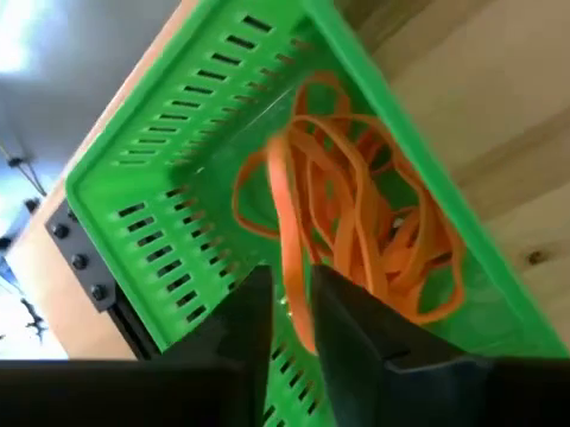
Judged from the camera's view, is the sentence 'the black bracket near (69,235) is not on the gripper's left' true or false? false
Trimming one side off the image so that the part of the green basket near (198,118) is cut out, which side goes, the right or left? left
